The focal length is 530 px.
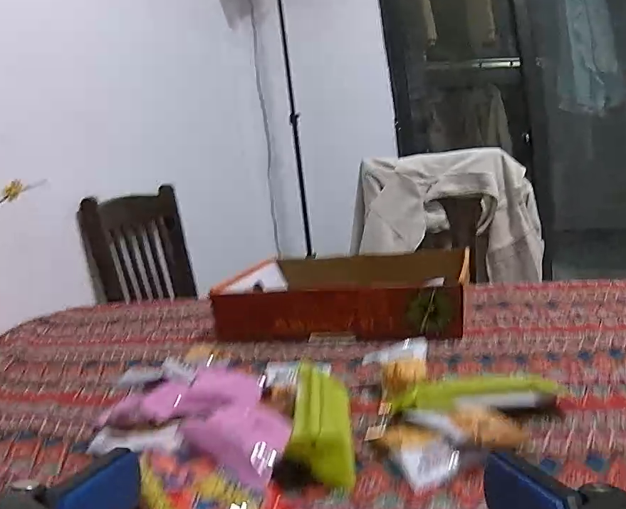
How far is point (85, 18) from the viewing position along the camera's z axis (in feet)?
3.797

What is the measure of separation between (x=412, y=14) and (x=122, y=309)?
5.926 feet

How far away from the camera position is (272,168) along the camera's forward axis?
2105 mm

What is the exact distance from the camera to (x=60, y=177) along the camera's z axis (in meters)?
1.075

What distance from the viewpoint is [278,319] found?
66.6 centimetres

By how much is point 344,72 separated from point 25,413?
1855 millimetres

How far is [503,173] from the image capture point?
139.9 cm

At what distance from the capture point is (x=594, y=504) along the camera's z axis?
7.5 cm

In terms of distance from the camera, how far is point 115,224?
1207mm

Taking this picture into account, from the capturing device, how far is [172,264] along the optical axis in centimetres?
144.1

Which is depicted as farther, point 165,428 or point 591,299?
point 591,299

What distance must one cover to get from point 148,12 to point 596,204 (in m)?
1.875

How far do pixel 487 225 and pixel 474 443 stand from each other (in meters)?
1.164

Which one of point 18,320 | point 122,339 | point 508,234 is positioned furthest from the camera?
point 508,234

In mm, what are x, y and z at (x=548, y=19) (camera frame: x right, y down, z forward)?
(993, -1040, 1959)

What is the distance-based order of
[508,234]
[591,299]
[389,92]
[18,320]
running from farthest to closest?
[389,92]
[508,234]
[18,320]
[591,299]

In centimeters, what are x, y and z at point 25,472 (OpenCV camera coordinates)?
(-25.1, 18.0, 38.1)

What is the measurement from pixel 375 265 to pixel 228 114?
123.9 centimetres

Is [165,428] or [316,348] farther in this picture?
[316,348]

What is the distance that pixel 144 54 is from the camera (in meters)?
1.408

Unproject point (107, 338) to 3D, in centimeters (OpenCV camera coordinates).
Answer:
(-32.1, 12.4, 77.7)

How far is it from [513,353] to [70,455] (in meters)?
0.456

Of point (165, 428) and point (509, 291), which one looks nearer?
point (165, 428)
